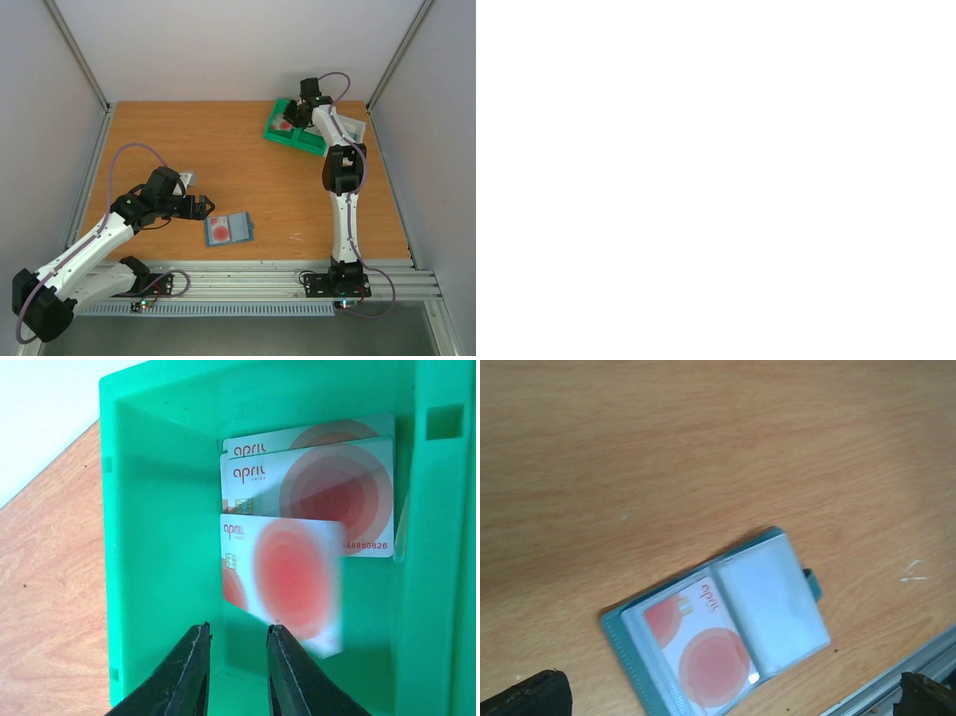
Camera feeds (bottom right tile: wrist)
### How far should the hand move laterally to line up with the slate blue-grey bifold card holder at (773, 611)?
Roughly 0.030m to the right.

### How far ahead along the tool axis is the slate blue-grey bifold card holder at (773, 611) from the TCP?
0.150m in the pointing direction.

